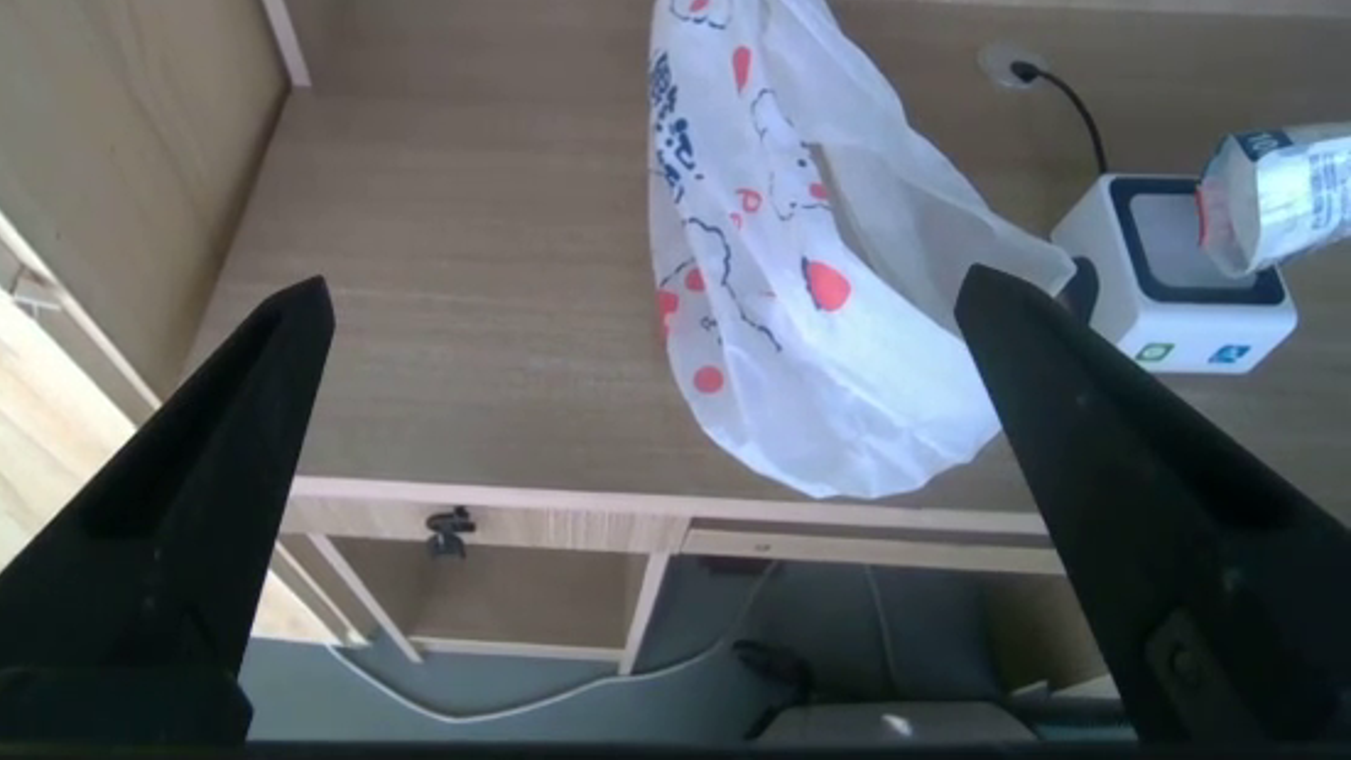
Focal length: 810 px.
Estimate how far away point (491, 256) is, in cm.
54.7
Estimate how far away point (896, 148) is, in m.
0.550
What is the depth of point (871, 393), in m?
0.412
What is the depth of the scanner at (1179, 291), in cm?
48.3
